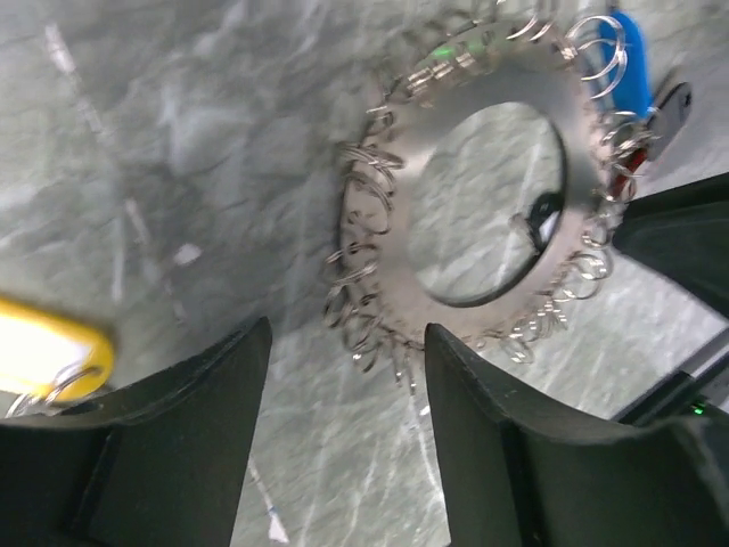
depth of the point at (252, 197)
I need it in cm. 13.4 cm
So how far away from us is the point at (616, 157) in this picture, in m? 0.217 m
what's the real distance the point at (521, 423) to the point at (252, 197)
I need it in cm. 9.9 cm
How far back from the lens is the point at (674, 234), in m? 0.178 m
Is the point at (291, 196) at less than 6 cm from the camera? No
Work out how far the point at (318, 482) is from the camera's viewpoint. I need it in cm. 20.1 cm
